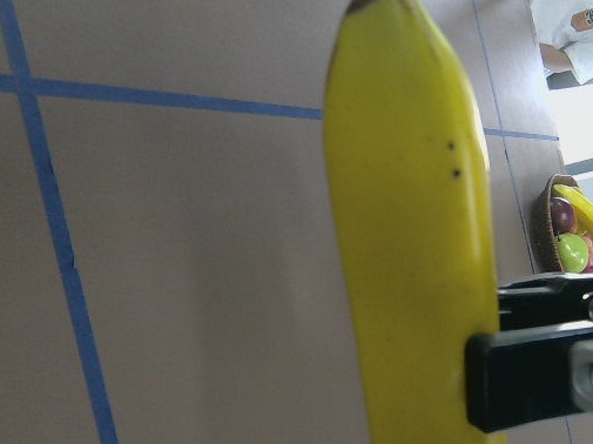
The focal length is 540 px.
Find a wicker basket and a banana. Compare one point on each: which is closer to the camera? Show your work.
Wicker basket: pixel (541, 231), depth ~ 98.8 cm
Banana: pixel (403, 134), depth ~ 11.3 cm
Compare the depths: 11.3 < 98.8
Closer to the camera: banana
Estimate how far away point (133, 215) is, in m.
0.343
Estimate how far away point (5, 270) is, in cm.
27.9
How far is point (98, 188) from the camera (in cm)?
32.7
